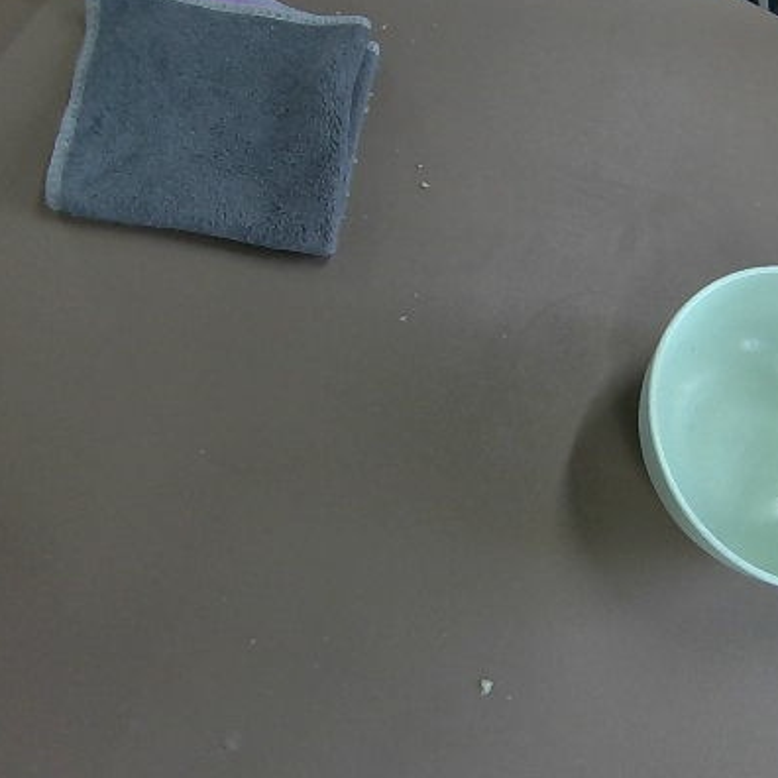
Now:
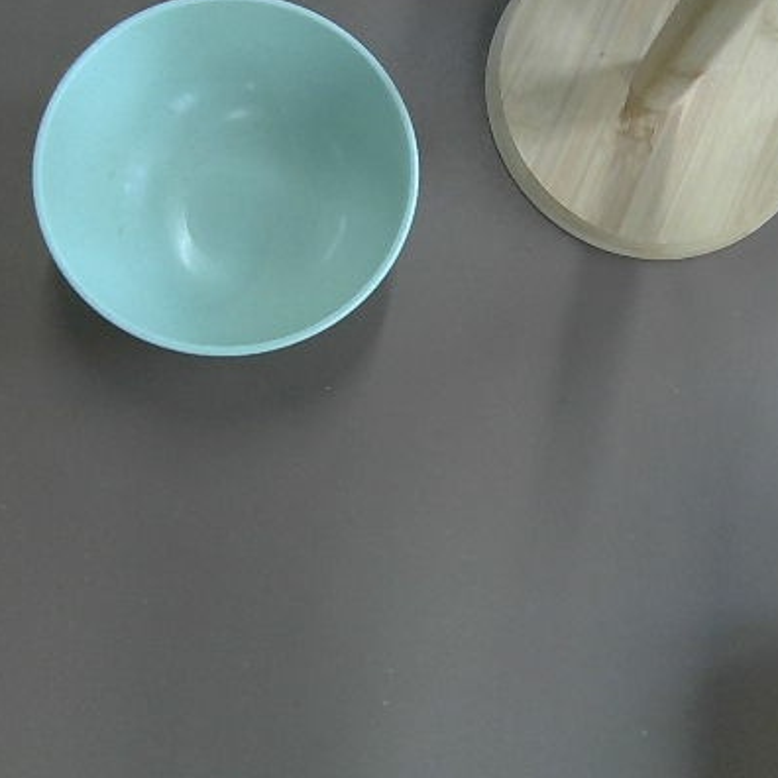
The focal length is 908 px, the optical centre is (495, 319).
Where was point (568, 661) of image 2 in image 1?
out of view
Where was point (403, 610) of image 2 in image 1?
out of view
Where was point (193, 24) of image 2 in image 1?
[769, 288]
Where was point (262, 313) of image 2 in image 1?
out of view
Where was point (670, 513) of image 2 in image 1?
out of view
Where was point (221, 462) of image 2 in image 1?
[704, 685]
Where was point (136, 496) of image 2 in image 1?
[628, 706]
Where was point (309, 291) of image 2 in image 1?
out of view
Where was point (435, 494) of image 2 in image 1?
out of view
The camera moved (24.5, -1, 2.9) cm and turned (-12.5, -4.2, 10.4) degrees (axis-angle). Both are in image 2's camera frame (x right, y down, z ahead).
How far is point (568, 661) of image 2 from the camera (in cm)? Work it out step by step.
In image 1: out of view, so can't triangulate
Depth by eye ≈ 36.9 cm
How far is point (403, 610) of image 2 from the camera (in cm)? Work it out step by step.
In image 1: out of view, so can't triangulate
Depth by eye ≈ 36.5 cm
